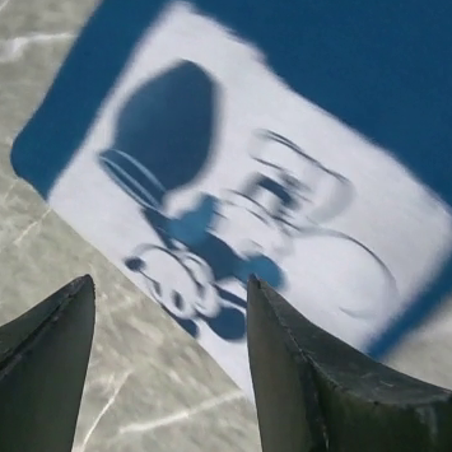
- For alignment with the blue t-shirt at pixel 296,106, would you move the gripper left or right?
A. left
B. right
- B. right
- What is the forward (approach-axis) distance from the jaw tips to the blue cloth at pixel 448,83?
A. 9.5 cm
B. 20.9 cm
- A. 9.5 cm
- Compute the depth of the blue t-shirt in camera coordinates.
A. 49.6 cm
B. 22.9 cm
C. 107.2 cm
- B. 22.9 cm
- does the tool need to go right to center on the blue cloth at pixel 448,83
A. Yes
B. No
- A. Yes
